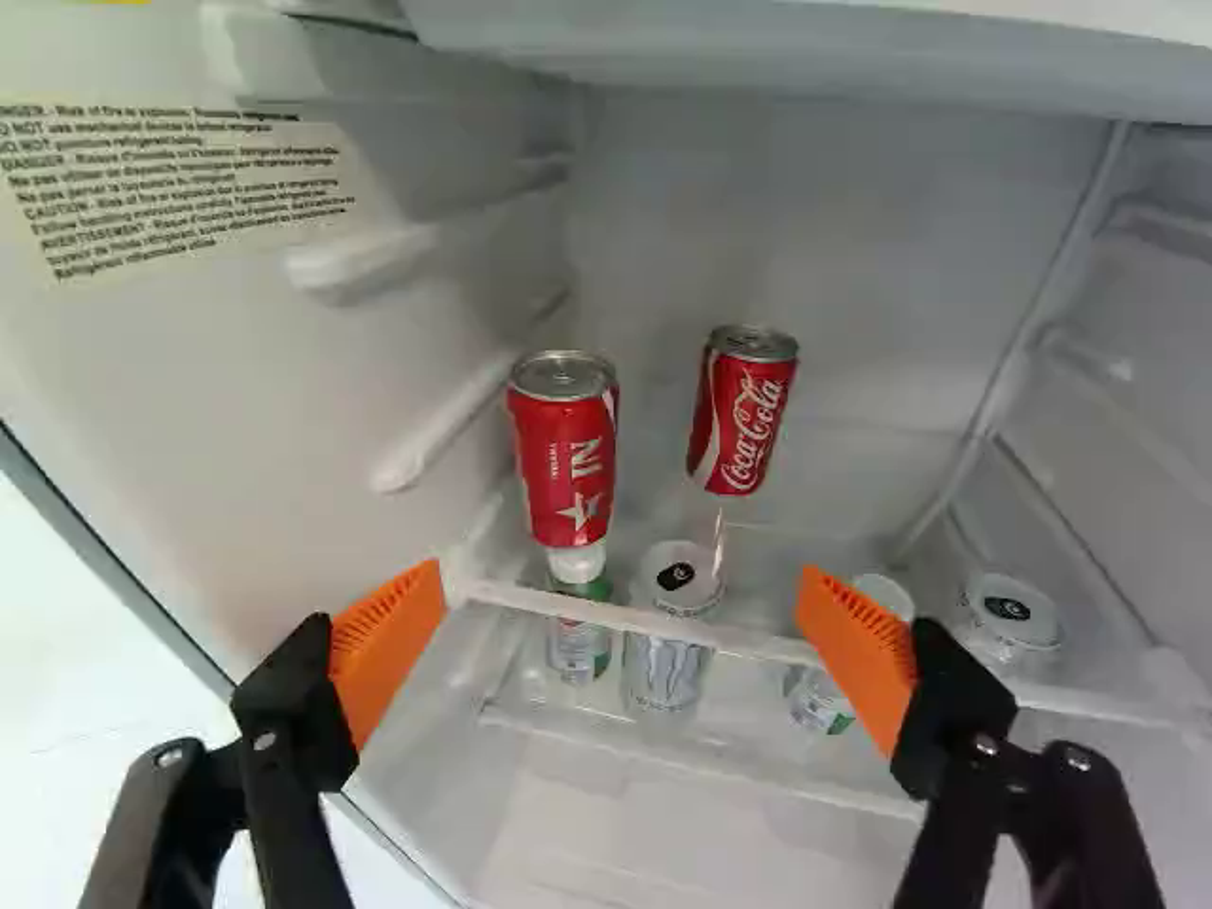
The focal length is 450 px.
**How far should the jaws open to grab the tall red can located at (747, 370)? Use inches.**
2.0 in

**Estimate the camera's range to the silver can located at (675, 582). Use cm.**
27.8 cm

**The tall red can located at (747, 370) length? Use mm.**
109 mm

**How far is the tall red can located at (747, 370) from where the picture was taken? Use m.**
0.260 m

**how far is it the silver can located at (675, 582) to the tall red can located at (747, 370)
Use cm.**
13.4 cm

